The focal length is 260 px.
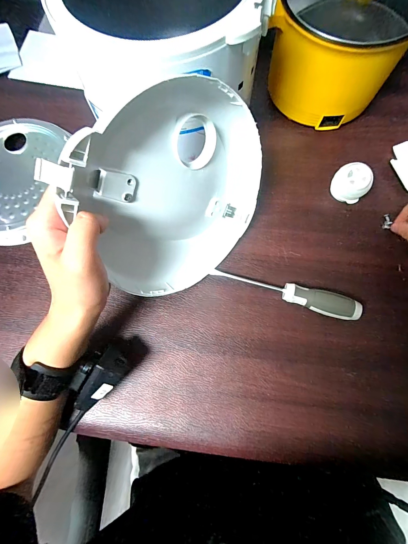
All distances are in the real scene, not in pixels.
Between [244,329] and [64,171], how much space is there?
0.816 ft

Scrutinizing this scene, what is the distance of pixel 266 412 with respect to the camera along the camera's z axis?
299mm

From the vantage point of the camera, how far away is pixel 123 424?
30.0 centimetres

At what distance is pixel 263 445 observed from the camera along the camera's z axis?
0.290 m

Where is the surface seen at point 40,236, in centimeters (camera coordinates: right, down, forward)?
(-12.1, -2.6, 19.4)

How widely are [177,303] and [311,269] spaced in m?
0.180

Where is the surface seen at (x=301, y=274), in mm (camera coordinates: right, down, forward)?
(128, 3, 344)

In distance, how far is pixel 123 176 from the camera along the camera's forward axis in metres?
0.218

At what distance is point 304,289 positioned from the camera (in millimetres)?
312

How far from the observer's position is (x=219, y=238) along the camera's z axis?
341mm

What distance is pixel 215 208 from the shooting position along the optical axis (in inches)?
12.32

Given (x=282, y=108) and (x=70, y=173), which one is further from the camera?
(x=282, y=108)

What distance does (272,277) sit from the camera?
34.1 centimetres

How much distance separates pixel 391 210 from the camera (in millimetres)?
355

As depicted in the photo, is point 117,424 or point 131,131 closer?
point 131,131

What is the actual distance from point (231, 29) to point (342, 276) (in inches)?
11.36

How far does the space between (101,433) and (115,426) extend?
17mm

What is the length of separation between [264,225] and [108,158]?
22.2 cm

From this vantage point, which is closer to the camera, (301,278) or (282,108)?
(301,278)

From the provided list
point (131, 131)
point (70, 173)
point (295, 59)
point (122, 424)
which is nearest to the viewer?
point (70, 173)

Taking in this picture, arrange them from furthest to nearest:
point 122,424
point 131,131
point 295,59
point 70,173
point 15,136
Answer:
1. point 15,136
2. point 295,59
3. point 122,424
4. point 131,131
5. point 70,173

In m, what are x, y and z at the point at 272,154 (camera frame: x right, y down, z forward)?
(0.101, -0.173, 0.388)

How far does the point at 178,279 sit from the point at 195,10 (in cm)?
32.5
